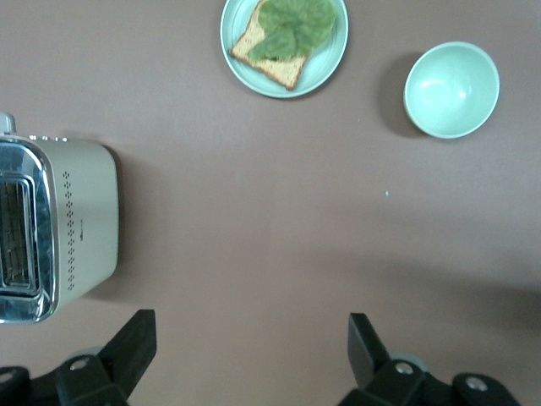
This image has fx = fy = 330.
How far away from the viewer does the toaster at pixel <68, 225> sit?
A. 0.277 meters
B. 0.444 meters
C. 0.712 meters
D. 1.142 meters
B. 0.444 meters
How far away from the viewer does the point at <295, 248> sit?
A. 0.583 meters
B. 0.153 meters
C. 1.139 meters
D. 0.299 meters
A. 0.583 meters
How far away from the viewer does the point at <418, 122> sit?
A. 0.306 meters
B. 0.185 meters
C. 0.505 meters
C. 0.505 meters
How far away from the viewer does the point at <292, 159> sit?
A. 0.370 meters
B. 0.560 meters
B. 0.560 meters
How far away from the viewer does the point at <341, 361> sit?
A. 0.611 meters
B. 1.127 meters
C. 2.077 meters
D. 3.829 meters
A. 0.611 meters
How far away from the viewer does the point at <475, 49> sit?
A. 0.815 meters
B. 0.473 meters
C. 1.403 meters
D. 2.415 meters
B. 0.473 meters
